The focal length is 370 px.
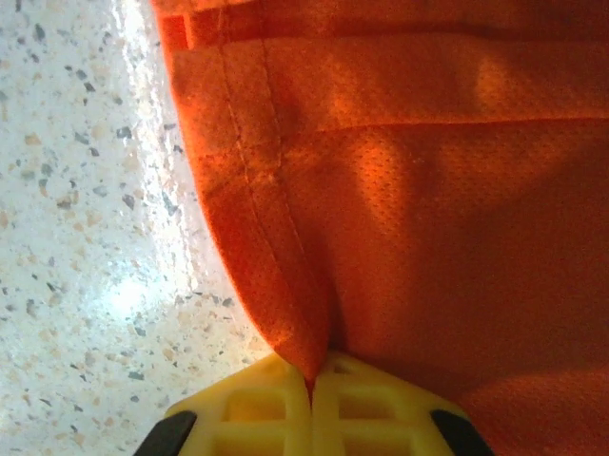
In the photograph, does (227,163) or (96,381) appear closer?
(227,163)

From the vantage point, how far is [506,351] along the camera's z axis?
87mm

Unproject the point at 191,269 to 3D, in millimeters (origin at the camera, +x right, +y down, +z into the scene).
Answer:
(-27, 9, 88)

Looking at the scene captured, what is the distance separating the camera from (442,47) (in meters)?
0.07

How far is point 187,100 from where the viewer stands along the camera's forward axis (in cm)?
7.3

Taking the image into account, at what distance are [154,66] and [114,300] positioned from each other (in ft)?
0.18

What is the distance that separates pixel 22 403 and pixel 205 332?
2.27 inches

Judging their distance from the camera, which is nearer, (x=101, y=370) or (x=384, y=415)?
(x=384, y=415)

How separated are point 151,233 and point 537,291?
0.09 meters

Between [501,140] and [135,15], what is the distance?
0.255ft

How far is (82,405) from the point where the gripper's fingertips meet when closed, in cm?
6.4

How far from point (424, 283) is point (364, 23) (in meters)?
0.06

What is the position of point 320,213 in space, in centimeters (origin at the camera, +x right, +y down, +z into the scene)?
(0.3, -0.4, 8.1)

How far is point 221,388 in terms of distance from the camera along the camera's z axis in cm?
7.1

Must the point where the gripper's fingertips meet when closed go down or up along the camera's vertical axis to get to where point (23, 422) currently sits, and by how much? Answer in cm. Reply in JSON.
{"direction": "down", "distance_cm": 1.8}

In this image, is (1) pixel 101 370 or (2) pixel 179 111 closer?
(2) pixel 179 111

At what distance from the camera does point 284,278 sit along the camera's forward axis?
79mm

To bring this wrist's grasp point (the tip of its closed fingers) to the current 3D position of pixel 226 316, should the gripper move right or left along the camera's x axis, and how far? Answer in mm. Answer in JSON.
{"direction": "left", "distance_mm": 21}

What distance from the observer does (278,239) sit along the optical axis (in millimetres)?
80

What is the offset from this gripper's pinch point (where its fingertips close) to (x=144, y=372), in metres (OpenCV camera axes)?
(-0.044, 0.002, 0.004)

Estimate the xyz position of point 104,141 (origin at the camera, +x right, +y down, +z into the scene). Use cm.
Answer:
(-4.4, -2.0, 8.1)

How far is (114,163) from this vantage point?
0.08 metres

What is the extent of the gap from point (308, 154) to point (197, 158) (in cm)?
2.3

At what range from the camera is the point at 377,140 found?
0.07 metres

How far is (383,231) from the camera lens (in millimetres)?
81
